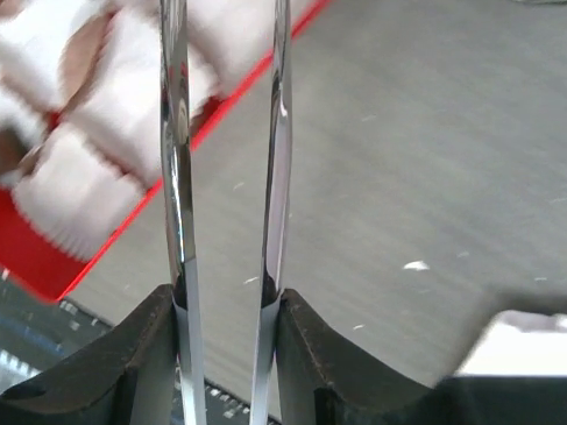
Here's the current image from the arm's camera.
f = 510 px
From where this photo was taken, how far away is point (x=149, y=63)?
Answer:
26.7 cm
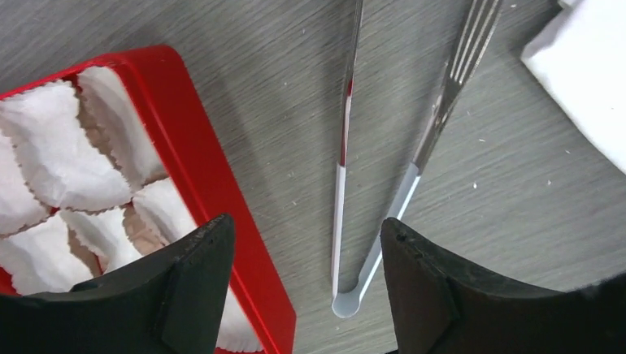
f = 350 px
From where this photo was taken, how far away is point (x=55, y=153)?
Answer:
24.1 cm
